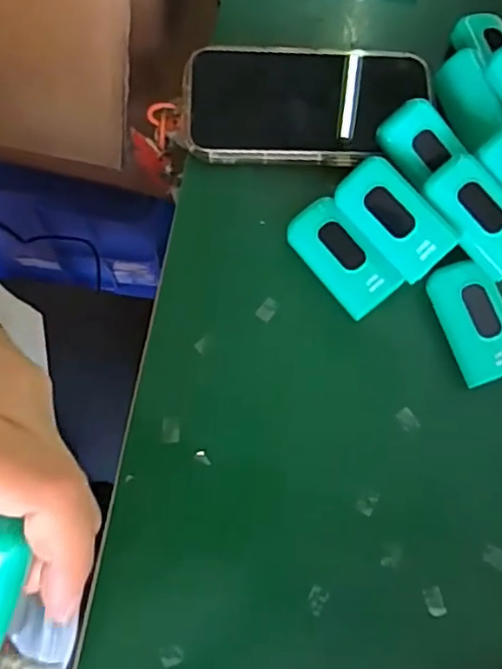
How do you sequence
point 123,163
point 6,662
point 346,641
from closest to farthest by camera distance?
point 6,662
point 346,641
point 123,163

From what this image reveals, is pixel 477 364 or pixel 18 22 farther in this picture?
pixel 18 22

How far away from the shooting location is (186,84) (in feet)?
1.14

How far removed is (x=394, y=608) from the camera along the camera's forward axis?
30.3 centimetres

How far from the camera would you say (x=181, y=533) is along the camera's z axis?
1.023 feet

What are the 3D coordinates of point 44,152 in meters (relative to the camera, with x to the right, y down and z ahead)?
(-0.155, -0.139, 0.457)

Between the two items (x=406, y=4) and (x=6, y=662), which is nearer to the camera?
(x=6, y=662)

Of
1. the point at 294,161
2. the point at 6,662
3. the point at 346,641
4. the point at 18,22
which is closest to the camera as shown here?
the point at 6,662

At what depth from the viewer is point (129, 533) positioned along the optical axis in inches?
12.17

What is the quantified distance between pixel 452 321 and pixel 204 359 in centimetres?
13.6

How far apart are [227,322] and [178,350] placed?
30mm

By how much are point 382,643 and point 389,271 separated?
0.591ft

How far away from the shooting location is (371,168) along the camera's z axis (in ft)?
1.00

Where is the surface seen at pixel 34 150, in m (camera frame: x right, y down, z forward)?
(-0.162, -0.140, 0.456)

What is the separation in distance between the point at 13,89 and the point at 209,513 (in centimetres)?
32.0

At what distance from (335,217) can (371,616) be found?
19.9 centimetres

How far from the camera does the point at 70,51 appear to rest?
40.1 centimetres

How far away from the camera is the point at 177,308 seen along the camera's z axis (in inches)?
13.09

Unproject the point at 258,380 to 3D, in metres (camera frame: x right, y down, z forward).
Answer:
(0.005, 0.023, 0.326)

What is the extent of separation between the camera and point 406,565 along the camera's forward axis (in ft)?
1.01

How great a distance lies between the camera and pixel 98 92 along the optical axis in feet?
1.38

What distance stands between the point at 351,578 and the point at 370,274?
15.2 cm
